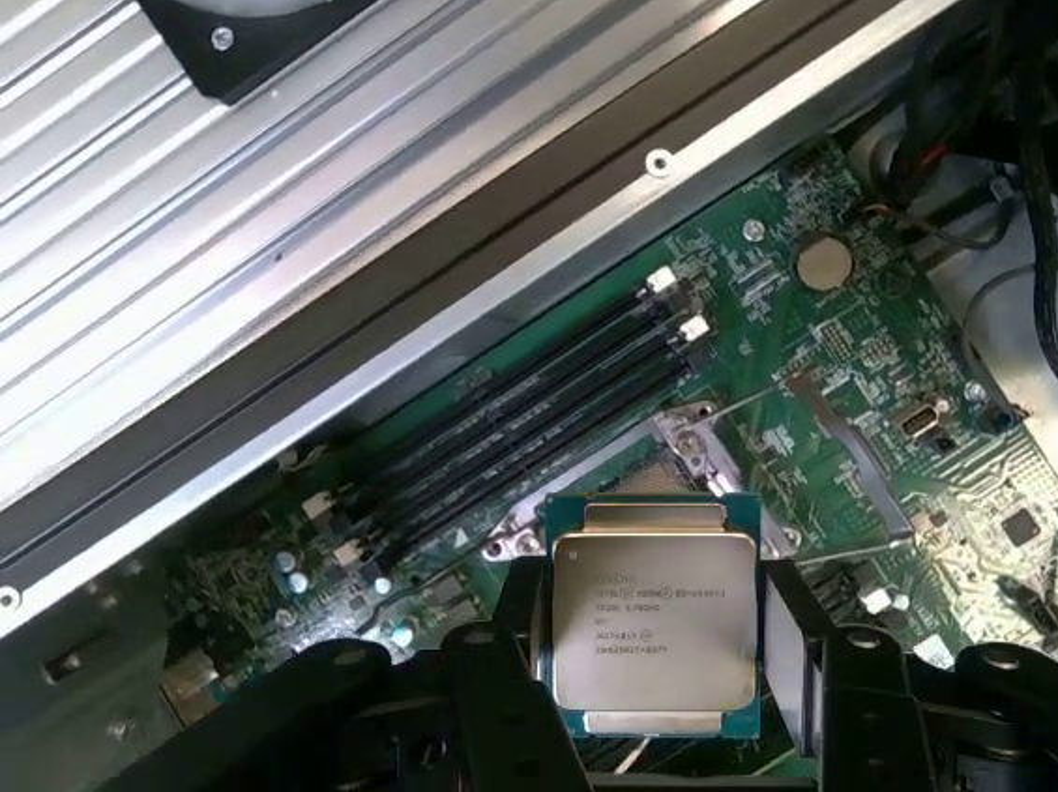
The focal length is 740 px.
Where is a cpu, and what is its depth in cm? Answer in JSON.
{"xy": [650, 626], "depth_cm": 13.4}
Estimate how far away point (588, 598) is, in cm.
13.5
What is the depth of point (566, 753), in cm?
7.6
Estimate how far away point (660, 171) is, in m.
0.126
